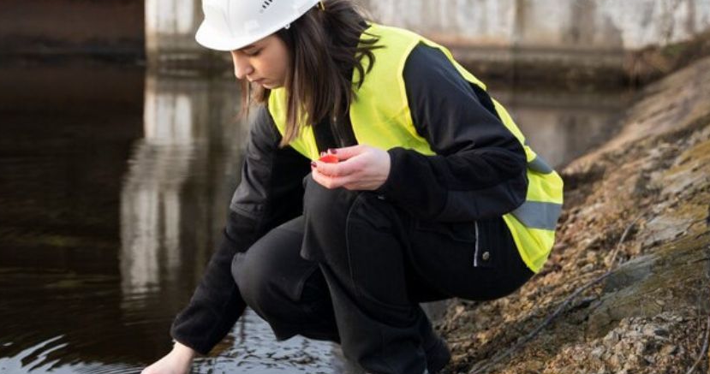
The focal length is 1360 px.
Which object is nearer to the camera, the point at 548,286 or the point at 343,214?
the point at 343,214

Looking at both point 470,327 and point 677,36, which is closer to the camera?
point 470,327

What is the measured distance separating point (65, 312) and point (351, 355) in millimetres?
1512

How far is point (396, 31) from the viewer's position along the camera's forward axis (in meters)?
2.76

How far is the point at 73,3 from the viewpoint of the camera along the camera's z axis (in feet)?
55.9

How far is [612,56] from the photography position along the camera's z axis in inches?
484

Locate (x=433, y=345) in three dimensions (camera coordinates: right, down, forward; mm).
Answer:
(178, 358, 3100)

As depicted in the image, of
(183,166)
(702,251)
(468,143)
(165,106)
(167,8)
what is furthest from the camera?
(167,8)

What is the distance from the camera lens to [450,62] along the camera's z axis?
8.90 ft

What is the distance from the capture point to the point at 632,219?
4104mm

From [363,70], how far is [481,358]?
799 mm

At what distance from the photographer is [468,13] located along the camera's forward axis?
1265 cm

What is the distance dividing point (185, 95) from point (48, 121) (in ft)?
7.55

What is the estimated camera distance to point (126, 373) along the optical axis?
3.47 metres

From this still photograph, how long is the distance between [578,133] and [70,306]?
517cm

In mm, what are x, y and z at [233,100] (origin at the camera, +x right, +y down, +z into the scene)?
(-1013, -721, 11322)

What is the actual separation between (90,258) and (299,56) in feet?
8.10

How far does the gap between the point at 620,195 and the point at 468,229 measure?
2.07 meters

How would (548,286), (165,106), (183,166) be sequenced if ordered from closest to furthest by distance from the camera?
(548,286)
(183,166)
(165,106)

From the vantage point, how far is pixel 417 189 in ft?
8.35

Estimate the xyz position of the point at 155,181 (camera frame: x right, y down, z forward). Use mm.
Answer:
(-996, -25, 6773)

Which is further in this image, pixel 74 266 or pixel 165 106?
pixel 165 106

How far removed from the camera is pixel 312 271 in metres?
2.84
